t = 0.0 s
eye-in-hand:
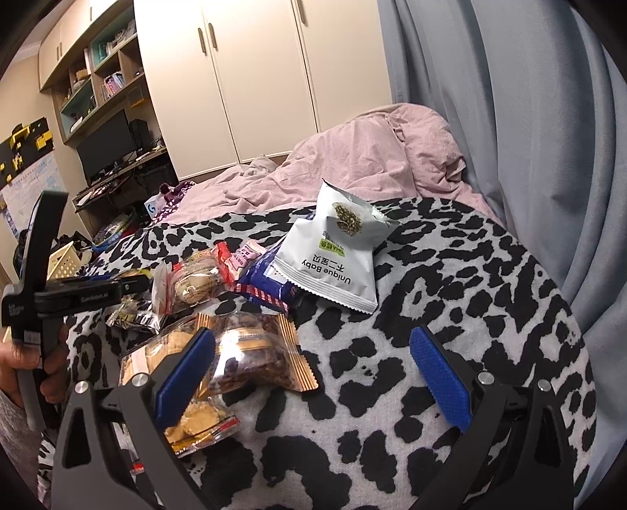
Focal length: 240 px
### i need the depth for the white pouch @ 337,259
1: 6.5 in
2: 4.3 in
1

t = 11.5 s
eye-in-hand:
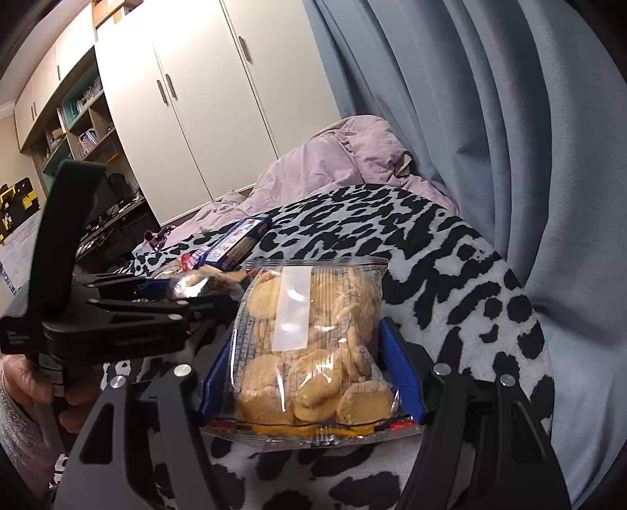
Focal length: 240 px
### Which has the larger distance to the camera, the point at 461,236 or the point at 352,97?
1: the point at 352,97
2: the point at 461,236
1

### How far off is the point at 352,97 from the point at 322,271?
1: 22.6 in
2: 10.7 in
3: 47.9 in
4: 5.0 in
3

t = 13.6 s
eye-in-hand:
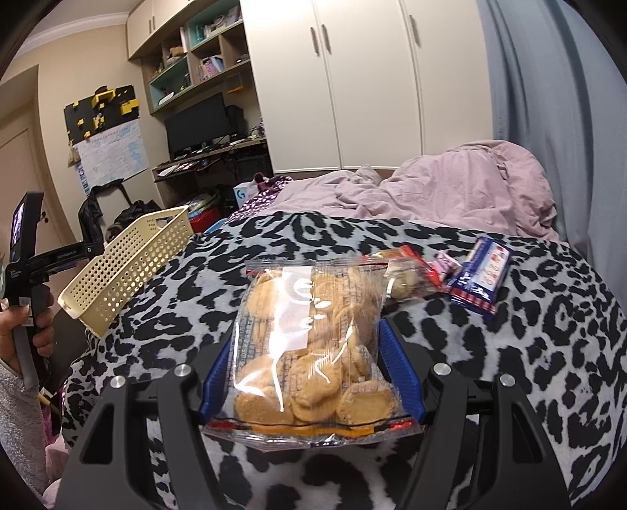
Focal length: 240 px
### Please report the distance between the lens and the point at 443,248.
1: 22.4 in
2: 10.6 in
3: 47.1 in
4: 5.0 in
2

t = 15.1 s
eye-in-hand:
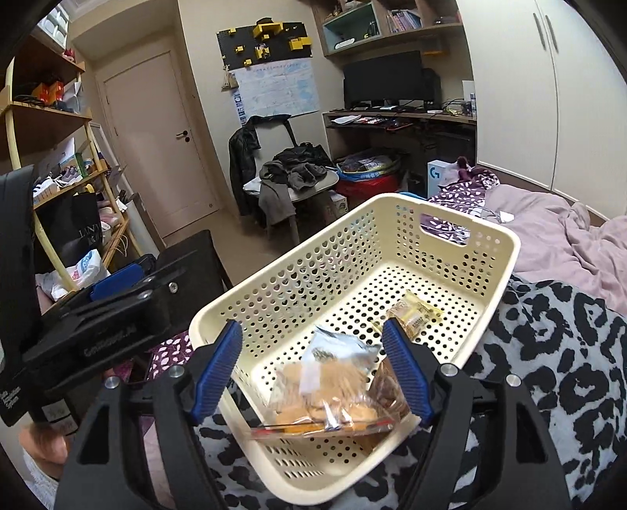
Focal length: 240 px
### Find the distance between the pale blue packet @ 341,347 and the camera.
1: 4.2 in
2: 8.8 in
2

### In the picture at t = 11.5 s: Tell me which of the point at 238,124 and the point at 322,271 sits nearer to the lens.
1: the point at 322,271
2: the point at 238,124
1

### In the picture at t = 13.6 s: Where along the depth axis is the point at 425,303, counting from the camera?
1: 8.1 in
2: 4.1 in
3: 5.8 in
1

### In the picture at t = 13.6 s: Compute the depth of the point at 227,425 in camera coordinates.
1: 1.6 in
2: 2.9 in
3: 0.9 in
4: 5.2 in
2

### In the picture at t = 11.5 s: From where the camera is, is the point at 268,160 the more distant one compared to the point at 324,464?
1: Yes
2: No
1

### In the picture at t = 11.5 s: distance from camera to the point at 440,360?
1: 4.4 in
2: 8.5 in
1

